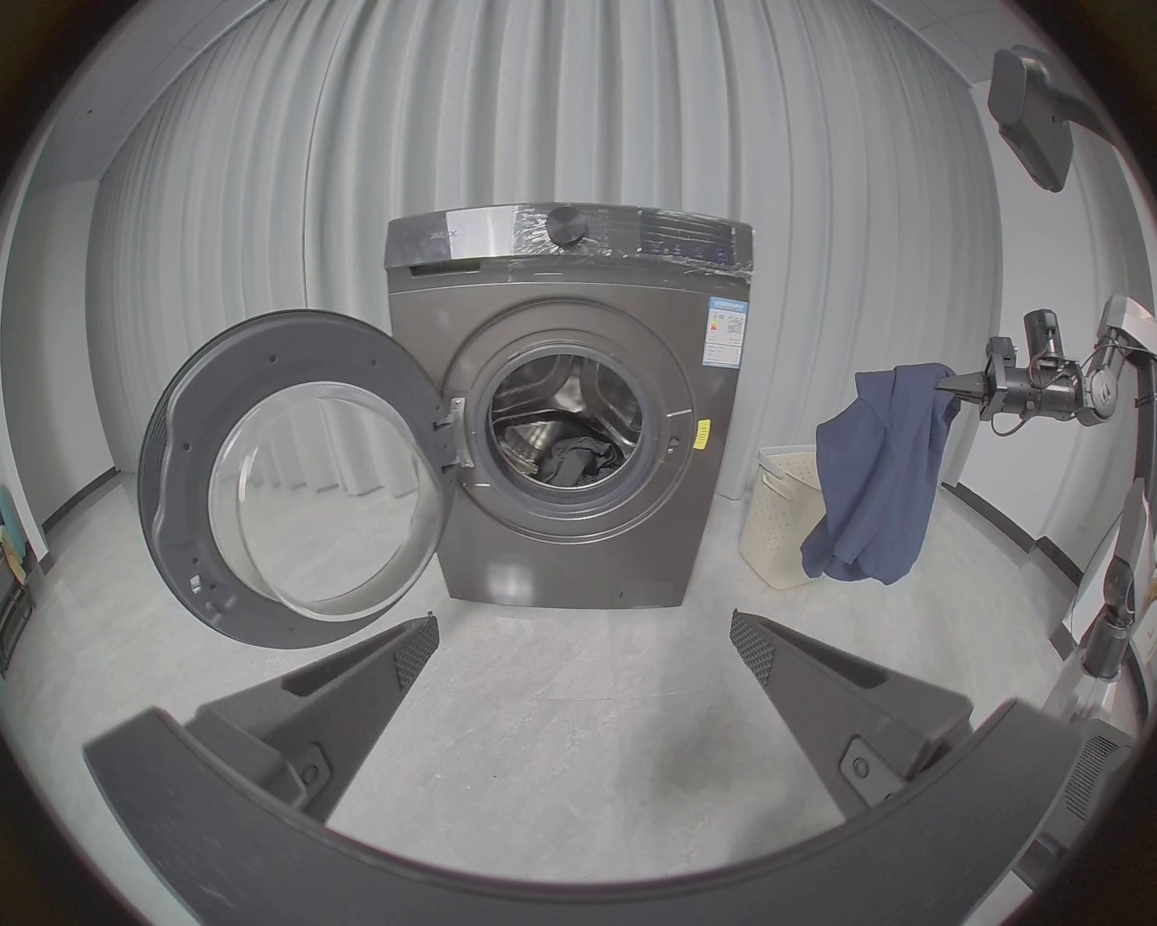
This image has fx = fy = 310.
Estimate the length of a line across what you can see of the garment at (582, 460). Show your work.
Real span ≈ 20.6 cm
Endpoints: (539, 466), (618, 456)
Apparent span = √((618 − 539)² + (466 − 456)²) = 80 px
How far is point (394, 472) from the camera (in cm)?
110.0
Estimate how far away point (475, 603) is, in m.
0.741
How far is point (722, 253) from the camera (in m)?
0.390
